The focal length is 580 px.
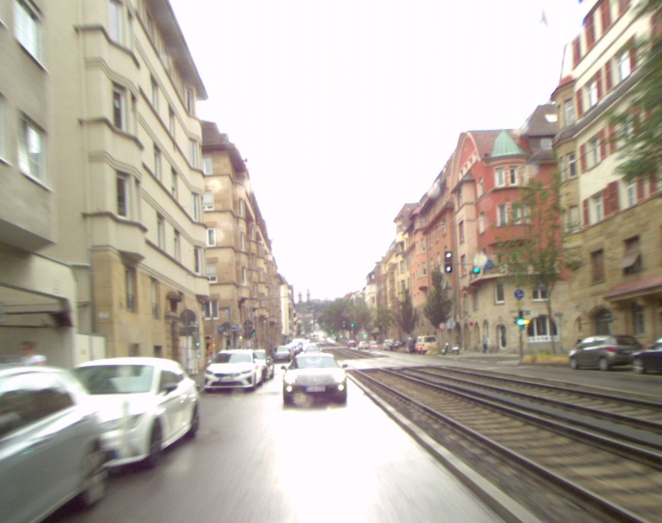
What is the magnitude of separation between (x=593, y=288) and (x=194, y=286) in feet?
75.2

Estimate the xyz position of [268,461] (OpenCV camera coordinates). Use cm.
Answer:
(-93, 294, 815)

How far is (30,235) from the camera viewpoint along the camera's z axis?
12.0 metres

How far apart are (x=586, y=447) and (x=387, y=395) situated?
34.2ft

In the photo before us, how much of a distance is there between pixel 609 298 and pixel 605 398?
57.9 ft

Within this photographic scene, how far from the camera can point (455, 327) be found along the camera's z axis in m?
66.4

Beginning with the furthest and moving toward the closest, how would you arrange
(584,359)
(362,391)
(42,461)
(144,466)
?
1. (584,359)
2. (362,391)
3. (144,466)
4. (42,461)

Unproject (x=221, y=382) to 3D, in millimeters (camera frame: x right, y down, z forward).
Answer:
(-3774, 4143, 19173)

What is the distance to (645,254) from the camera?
28.9m

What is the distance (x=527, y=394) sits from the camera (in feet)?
57.1

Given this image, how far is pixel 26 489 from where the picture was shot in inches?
157

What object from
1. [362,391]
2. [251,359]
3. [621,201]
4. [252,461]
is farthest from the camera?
[621,201]

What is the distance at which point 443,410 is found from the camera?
14.2 metres

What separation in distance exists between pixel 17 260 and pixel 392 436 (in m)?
9.46

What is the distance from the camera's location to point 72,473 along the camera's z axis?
4849 millimetres

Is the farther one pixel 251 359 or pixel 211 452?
pixel 251 359

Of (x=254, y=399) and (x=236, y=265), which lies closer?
(x=254, y=399)

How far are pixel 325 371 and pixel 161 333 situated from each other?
10.5 meters

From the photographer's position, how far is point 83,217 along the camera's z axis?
767 inches

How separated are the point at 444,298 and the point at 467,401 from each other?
43872 millimetres

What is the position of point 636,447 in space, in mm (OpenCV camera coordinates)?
(4359, 2685, 8135)

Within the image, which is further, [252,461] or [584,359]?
[584,359]

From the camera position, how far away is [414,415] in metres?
13.4
